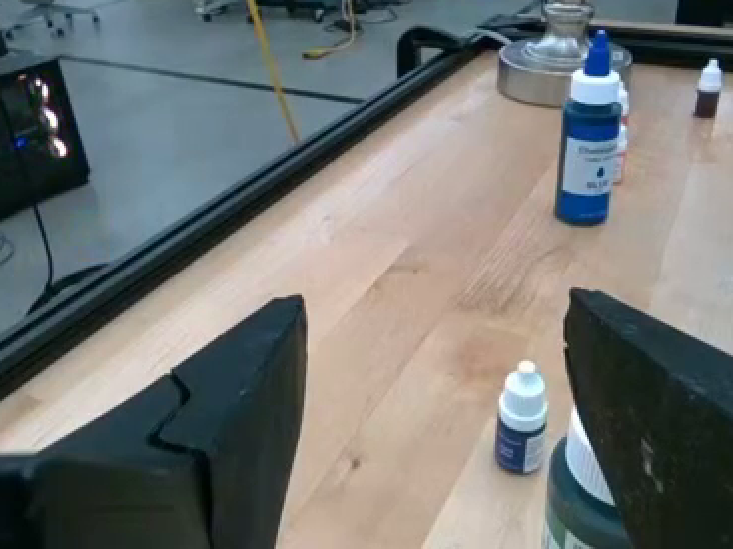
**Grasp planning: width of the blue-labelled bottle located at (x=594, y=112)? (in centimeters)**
Approx. 3.1 centimeters

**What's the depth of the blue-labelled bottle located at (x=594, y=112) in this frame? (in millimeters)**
Approx. 378 millimeters

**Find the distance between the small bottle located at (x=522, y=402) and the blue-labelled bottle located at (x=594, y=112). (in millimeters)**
Approx. 204 millimeters

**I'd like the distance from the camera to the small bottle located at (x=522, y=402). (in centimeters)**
Approx. 23.4 centimeters

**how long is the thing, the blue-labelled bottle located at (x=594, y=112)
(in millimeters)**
Approx. 114 millimeters

